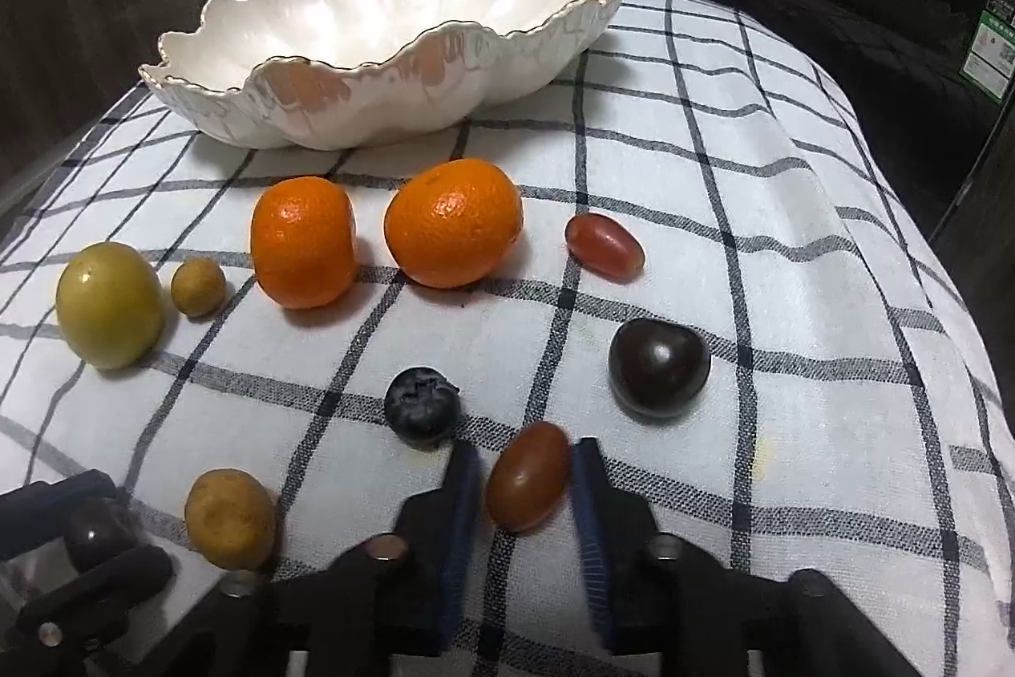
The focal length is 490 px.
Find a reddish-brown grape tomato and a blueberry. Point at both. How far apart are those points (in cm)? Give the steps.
Reddish-brown grape tomato: pixel (529, 476), depth ≈ 11.1 cm
Blueberry: pixel (422, 406), depth ≈ 12.8 cm
Gap across the image ≈ 3.1 cm
Depth gap = 12.8 − 11.1 = 1.7 cm
Distance = √(gap across the image² + depth gap²) = √(3.1² + 1.7²) = 3.5 cm
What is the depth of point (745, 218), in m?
0.186
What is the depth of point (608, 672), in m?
0.094
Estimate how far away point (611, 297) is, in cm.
16.5
